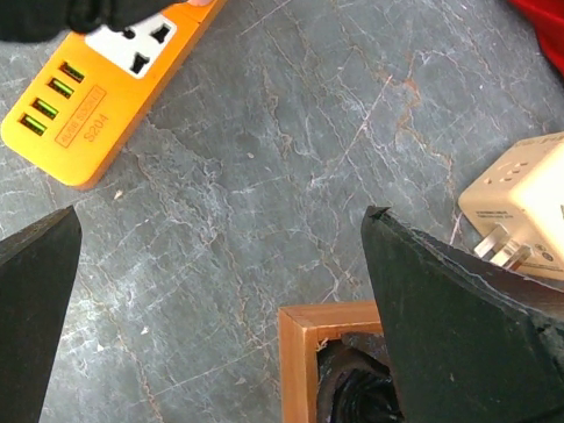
Question: Which side of the orange power strip, left or right from the camera's view, is nearer to the cream cube socket for a hand to reach in?
Answer: right

Question: To give the orange power strip more sideways clearance from the cream cube socket, which way should the orange power strip be slid in the image, right or left?
Answer: left

Question: Which of the orange power strip or the cream cube socket sits with a smaller gap to the image's lower border?
Answer: the cream cube socket

Question: With scissors working up from the picture's bottom, which of the orange power strip or the cream cube socket do they reach first?
Answer: the cream cube socket

